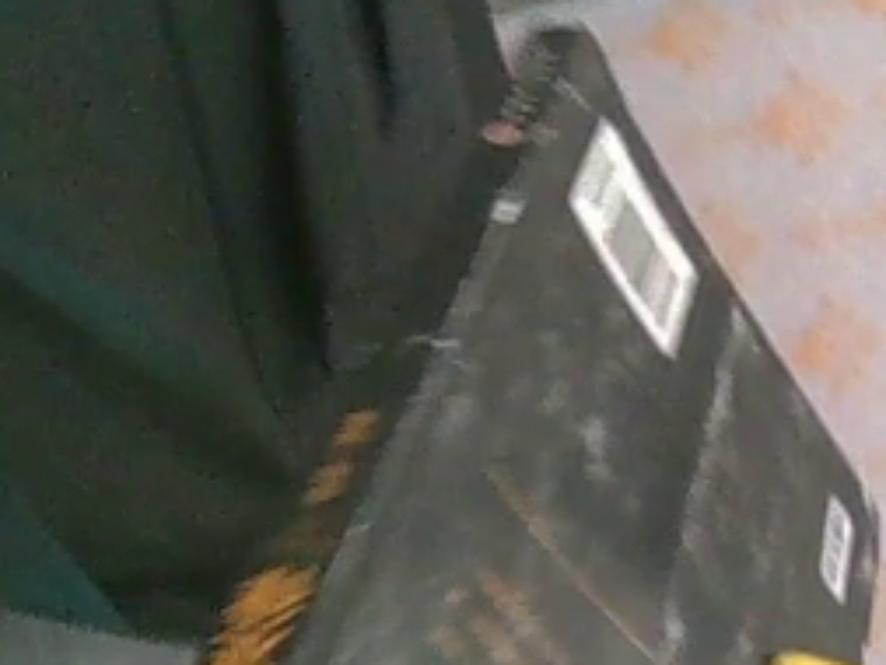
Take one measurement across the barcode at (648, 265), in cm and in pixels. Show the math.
Actual span ≈ 4.0 cm
Edge pixels: (585, 154), (684, 328)
Apparent span = √((684 - 585)² + (328 - 154)²) = 200 px
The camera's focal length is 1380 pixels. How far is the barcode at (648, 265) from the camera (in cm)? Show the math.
Depth = focal length × actual span / apparent span = 1380 × 4.0 / 200 = 27.6 cm
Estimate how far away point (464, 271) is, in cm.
21.6
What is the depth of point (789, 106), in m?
0.816
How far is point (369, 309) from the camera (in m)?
0.435
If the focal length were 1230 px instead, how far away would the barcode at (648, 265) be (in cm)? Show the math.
Depth = focal length × actual span / apparent span = 1230 × 4.0 / 200 = 24.6 cm
